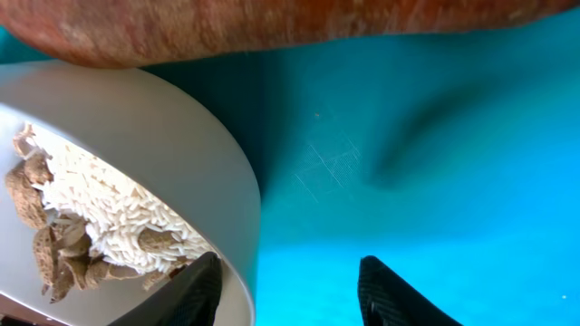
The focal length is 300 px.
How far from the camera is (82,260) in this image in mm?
117

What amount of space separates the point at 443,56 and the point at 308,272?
11.7 centimetres

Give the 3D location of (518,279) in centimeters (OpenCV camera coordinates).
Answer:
(9.6, 4.9, 12.3)

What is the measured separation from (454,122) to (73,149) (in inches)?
4.95

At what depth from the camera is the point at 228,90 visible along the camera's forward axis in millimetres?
95

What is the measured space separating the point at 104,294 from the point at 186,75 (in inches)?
4.15

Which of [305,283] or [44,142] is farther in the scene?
[305,283]

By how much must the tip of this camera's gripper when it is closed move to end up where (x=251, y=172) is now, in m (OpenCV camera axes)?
(-0.012, -0.031, 0.005)

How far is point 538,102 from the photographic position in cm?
7.9

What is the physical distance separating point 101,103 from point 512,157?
11.3 cm

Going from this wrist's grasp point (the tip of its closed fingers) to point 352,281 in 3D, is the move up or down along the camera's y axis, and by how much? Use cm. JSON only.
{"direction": "down", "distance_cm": 2.5}

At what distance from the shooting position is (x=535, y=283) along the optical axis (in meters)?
0.123

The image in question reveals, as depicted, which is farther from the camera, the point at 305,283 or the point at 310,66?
the point at 305,283

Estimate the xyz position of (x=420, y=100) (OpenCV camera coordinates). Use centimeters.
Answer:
(3.7, -1.8, 8.5)

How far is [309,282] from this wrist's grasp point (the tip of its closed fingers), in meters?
0.070

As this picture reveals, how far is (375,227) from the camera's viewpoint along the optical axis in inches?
4.76

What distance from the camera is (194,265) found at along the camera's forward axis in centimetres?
8.1

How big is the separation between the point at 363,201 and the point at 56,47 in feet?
0.336

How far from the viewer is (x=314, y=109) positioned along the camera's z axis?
0.093 meters

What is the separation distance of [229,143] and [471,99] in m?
0.071

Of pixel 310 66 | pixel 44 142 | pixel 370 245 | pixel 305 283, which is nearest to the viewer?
pixel 310 66

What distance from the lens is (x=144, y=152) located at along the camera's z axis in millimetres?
61

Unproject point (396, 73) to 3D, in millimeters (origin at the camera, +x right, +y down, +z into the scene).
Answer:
(29, -25, 82)

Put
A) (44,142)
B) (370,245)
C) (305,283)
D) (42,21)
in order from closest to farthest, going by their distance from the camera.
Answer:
(42,21) → (44,142) → (370,245) → (305,283)

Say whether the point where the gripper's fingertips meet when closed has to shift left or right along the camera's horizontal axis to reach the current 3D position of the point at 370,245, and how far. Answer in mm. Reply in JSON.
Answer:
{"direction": "right", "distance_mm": 36}

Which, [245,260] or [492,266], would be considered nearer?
[245,260]

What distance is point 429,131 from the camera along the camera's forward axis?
9.1cm
